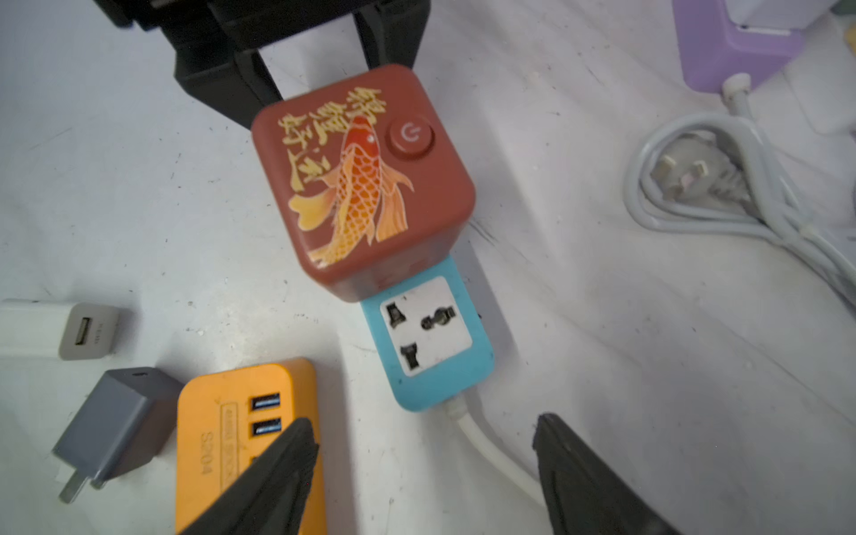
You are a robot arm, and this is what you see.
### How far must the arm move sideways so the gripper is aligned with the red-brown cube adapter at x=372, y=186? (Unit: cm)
Left: 1.6 cm.

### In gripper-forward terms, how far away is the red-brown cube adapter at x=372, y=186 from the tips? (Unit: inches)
1.0 in.

